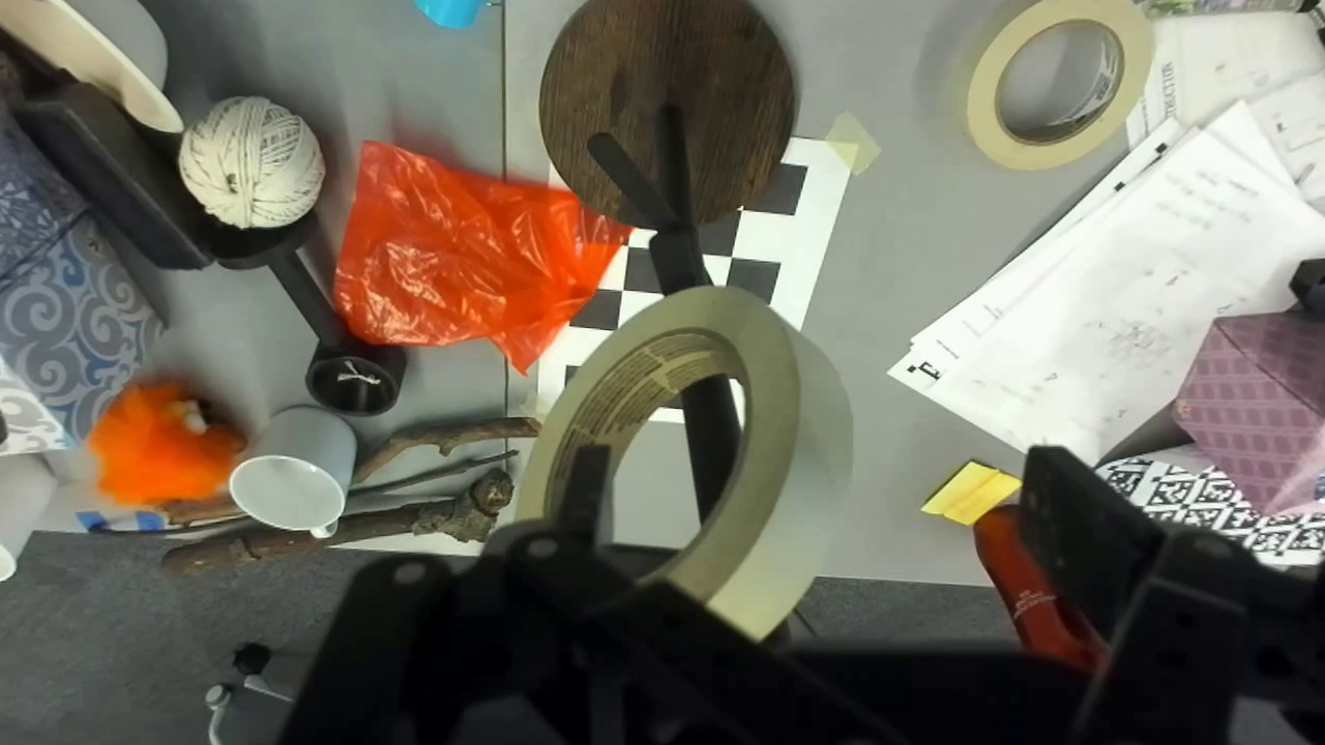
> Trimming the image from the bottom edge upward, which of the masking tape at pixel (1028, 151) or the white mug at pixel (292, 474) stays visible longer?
the masking tape
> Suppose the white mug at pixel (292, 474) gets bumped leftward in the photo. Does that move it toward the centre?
no
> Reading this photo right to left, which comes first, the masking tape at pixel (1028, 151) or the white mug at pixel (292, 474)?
the masking tape
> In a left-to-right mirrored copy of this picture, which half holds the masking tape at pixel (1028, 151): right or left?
left
